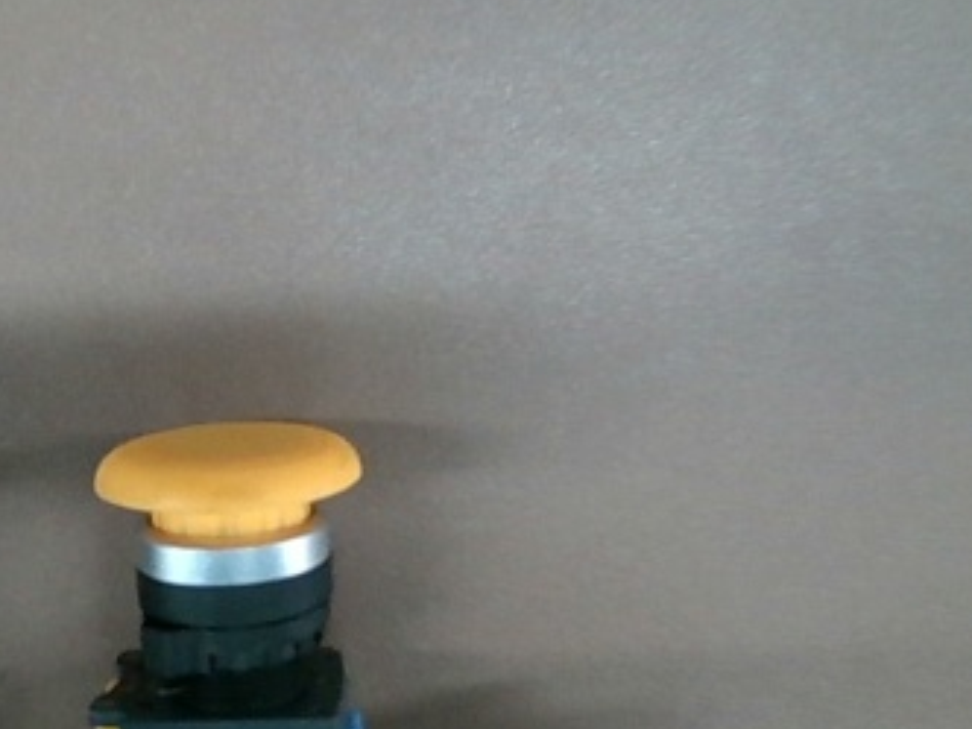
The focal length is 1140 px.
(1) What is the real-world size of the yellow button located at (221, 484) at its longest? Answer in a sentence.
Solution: In the real world, the longest dimension of the yellow button located at (221, 484) is about 1.5 inches.
